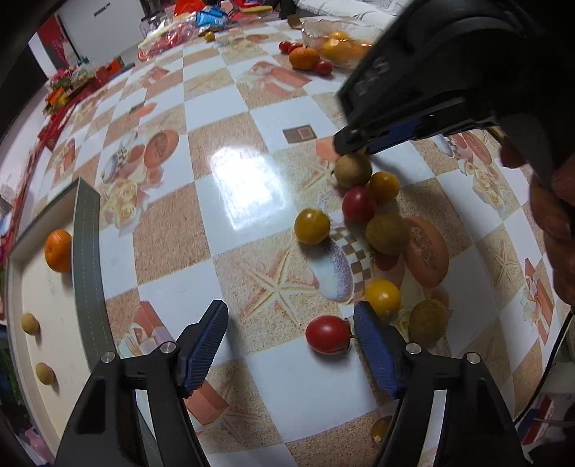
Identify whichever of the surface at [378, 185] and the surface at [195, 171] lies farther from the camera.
the surface at [195, 171]
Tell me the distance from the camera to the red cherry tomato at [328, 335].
4.2in
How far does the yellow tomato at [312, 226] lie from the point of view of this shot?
5.0in
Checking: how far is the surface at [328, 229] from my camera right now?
5.1in
